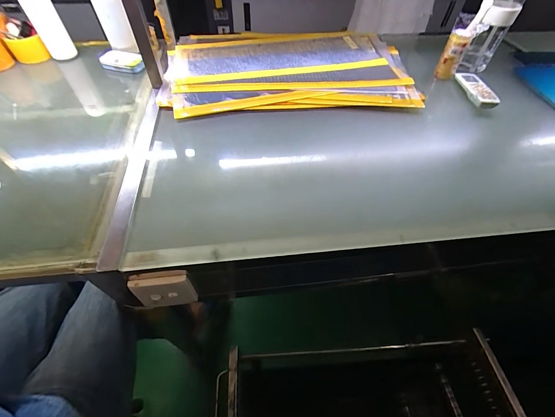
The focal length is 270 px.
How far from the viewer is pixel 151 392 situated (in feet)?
3.064

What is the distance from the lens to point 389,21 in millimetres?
1226

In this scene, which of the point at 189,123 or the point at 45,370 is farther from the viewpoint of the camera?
the point at 189,123

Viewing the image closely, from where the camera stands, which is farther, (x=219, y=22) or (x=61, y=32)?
(x=219, y=22)

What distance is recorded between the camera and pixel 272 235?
1.419 feet

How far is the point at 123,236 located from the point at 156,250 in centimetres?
6.3

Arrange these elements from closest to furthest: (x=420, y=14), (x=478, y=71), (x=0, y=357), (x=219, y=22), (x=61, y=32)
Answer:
1. (x=0, y=357)
2. (x=61, y=32)
3. (x=478, y=71)
4. (x=420, y=14)
5. (x=219, y=22)

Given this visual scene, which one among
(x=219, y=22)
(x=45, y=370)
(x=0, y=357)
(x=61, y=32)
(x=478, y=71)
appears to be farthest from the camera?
(x=219, y=22)

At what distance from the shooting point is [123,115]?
1.995 feet

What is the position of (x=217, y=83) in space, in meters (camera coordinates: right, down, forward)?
(-0.147, -0.304, 0.669)

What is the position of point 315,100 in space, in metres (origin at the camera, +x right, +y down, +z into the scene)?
(0.090, -0.259, 0.656)

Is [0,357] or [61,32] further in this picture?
[61,32]

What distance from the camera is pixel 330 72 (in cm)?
74.8

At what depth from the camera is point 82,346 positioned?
0.429 metres

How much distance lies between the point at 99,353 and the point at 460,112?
3.364 feet

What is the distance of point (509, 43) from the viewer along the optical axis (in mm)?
813

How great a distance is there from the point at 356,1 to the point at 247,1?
0.622m

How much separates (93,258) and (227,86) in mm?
476

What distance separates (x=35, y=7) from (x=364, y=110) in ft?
2.556

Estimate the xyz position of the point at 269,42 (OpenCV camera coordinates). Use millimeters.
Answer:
(-22, -493, 819)

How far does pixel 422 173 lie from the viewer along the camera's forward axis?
104.4 cm

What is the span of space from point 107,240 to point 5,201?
25.99 inches

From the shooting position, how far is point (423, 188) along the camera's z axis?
1.087 meters
